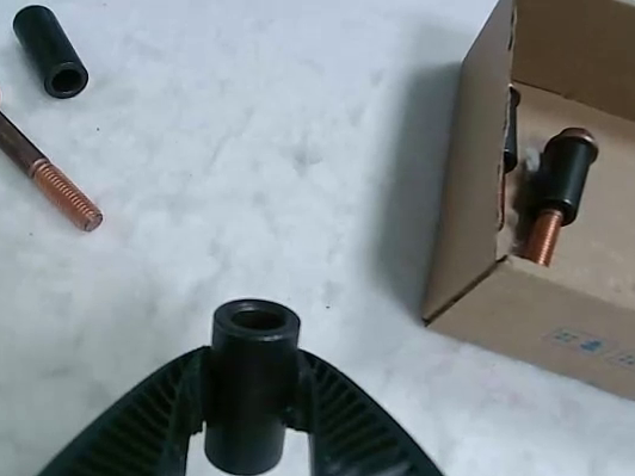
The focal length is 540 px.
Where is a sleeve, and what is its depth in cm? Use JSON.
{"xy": [253, 400], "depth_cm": 12.1}
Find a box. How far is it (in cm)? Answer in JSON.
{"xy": [467, 179], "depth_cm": 19.9}
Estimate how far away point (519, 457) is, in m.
0.176
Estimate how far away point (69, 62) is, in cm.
20.8
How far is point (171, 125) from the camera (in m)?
0.223
